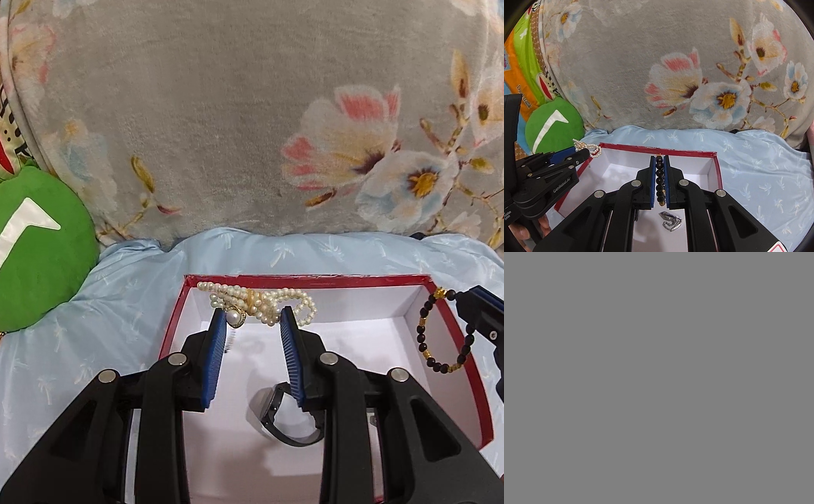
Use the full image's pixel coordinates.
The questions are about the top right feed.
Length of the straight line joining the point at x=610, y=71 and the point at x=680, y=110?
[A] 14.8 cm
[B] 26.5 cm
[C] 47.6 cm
[B]
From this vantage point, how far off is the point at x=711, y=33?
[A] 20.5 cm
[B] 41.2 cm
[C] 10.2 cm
[A]
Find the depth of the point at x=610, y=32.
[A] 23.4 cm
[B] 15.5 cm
[A]
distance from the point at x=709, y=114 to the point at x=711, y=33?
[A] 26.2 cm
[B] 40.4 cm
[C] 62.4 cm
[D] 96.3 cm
[A]
